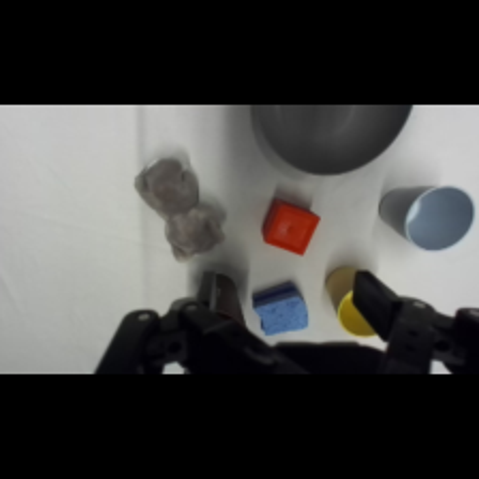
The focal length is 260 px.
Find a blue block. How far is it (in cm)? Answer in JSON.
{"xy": [281, 311], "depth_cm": 38.1}
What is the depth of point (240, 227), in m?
0.387
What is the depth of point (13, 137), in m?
0.352
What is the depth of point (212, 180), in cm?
36.8
